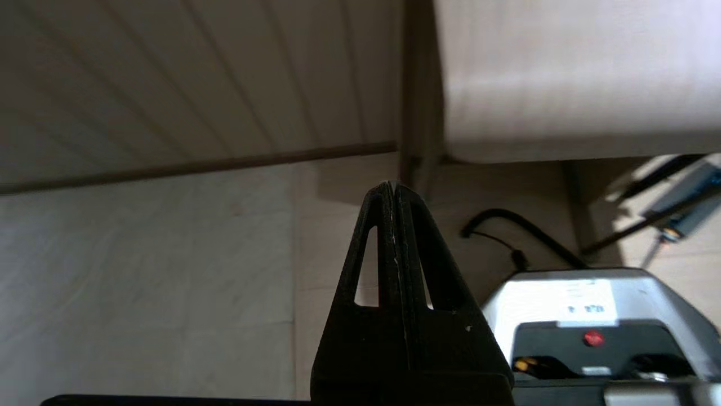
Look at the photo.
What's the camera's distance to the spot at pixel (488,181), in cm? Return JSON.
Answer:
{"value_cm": 104.3}
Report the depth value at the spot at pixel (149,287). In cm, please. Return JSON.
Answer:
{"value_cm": 103.5}
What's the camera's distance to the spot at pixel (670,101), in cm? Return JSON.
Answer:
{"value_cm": 23.3}
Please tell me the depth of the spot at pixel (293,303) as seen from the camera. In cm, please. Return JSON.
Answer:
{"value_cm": 97.4}
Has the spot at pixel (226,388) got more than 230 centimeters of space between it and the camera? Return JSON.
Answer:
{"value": false}
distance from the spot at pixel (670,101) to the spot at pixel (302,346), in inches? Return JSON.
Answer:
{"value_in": 35.0}
